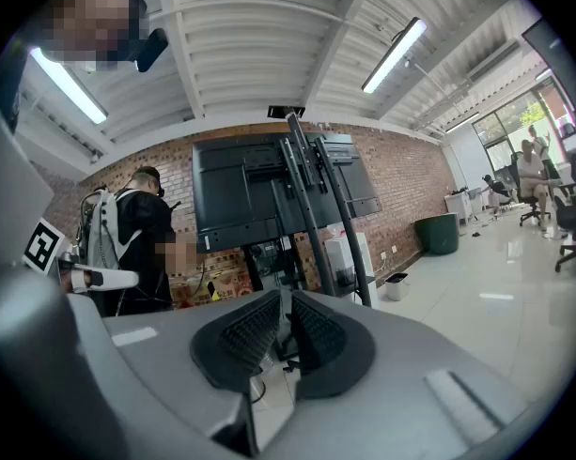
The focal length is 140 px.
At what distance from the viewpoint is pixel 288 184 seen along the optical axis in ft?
2.332

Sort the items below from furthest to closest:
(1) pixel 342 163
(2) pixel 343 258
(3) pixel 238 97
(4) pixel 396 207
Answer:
(4) pixel 396 207
(3) pixel 238 97
(2) pixel 343 258
(1) pixel 342 163

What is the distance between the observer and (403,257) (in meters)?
1.776

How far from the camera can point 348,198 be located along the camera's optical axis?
0.826 meters

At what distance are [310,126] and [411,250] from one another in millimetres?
2407

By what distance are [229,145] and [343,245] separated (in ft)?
3.595

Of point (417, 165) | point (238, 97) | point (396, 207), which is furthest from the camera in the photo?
point (417, 165)

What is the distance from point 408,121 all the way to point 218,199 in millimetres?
4316

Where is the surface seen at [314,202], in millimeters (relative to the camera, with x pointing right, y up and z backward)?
(139, 146, -733)

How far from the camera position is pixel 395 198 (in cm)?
186.5

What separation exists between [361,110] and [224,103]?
7.706 feet

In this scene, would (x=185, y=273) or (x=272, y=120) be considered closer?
(x=185, y=273)

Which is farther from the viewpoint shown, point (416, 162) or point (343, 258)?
point (416, 162)

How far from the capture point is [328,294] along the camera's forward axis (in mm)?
604

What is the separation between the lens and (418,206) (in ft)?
6.534

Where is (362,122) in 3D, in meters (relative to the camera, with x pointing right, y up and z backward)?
(1.303, 1.874, -1.941)

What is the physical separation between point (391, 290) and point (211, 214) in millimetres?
1735

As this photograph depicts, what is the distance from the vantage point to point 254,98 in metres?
1.435

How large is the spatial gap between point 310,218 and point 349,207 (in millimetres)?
338

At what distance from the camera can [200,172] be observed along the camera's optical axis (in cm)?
65.2

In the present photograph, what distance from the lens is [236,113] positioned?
1.484 m

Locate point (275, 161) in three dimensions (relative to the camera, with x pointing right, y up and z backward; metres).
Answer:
(-0.062, 0.346, -0.666)

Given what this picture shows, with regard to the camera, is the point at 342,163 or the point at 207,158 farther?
the point at 342,163
